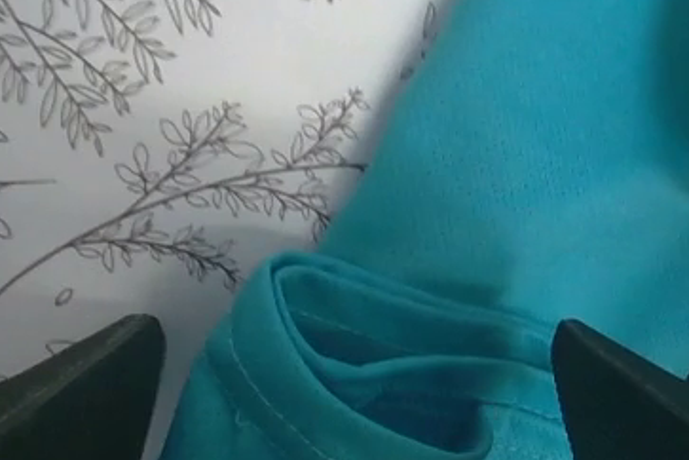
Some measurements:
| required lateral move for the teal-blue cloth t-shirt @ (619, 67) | right |
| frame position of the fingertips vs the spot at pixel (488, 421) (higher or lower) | higher |
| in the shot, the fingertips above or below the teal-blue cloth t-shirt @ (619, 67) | below |
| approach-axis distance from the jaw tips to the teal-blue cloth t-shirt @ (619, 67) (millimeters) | 52 |
